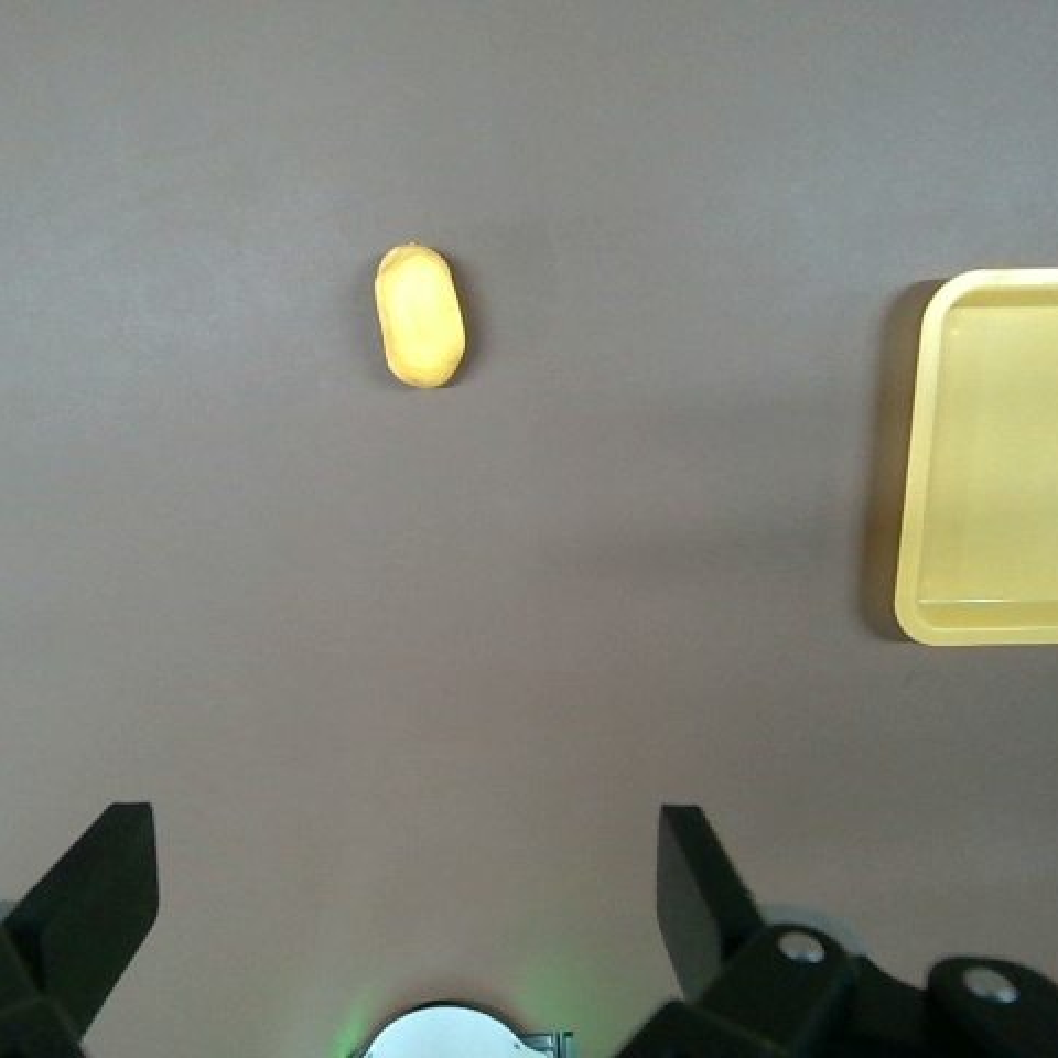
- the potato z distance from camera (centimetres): 54.6
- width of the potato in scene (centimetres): 5.6
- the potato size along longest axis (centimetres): 9.2
